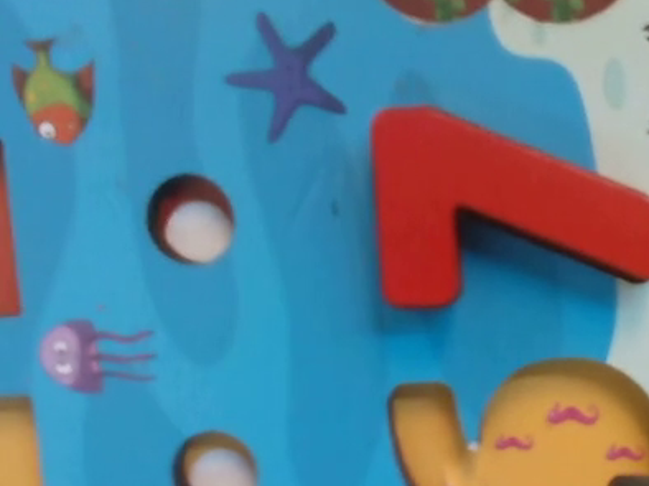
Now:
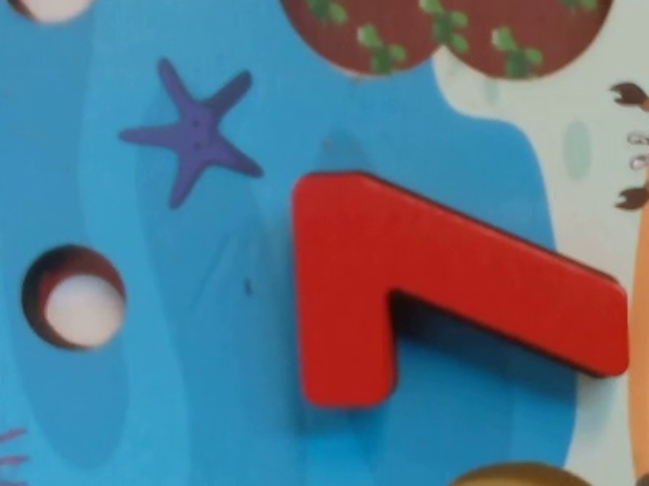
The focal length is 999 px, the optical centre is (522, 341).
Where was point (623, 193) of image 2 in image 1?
out of view
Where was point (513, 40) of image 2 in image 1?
out of view
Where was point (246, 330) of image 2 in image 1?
[334, 246]
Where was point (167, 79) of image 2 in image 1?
[263, 31]
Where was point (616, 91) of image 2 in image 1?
[648, 30]
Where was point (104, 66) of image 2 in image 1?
[211, 21]
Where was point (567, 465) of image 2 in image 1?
[609, 361]
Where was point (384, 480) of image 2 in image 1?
[452, 373]
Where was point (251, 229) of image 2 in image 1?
[336, 159]
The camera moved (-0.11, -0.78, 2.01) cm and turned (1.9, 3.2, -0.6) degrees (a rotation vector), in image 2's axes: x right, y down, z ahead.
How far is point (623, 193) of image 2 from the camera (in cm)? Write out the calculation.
Same point in image 1: out of view, so can't triangulate
Depth by eye ≈ 12.2 cm
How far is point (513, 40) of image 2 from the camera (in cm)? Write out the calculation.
Same point in image 1: out of view, so can't triangulate
Depth by eye ≈ 12.2 cm
